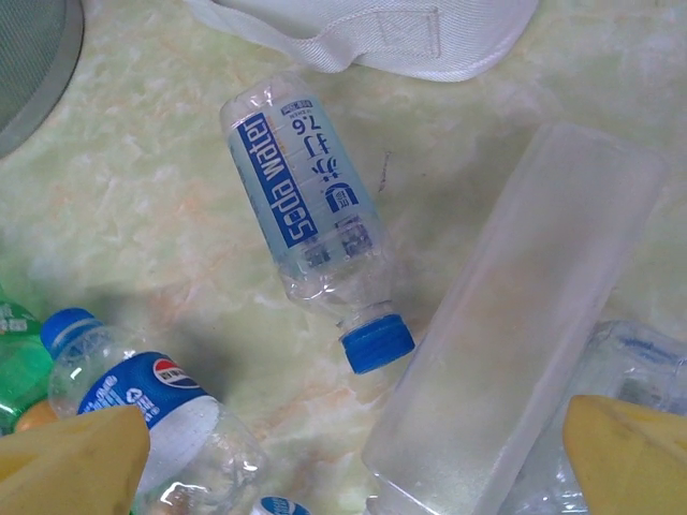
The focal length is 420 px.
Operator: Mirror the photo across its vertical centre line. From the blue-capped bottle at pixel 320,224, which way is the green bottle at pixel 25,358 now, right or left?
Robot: right
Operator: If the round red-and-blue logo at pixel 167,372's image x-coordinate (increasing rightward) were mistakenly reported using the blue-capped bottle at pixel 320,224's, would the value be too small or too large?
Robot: too large
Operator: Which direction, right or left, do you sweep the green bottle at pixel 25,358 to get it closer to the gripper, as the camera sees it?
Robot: right
